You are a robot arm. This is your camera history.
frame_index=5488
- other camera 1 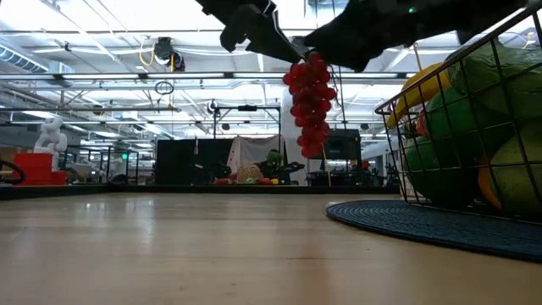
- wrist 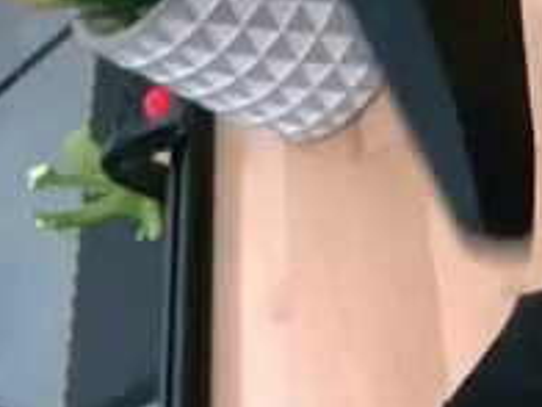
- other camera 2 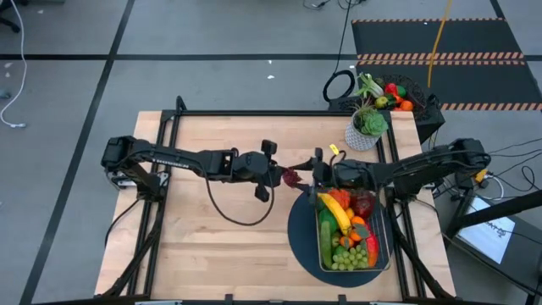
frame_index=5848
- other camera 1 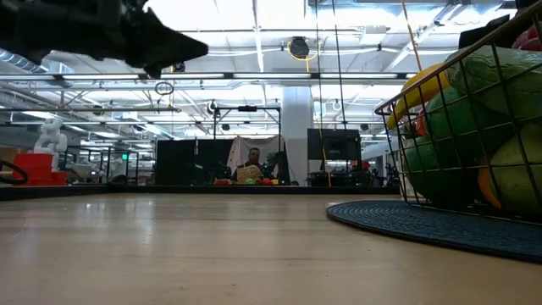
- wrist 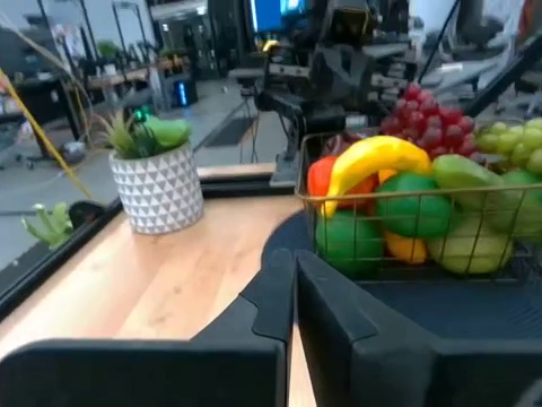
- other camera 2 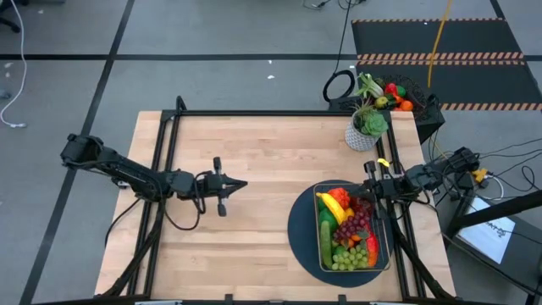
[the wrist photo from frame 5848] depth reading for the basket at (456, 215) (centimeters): 34.8
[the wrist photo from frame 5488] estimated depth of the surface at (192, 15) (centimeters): 42.3
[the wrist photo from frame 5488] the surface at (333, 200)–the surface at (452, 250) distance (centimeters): 9.3
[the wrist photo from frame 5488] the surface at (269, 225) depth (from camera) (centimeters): 51.5
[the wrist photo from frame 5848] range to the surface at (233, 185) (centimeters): 68.3
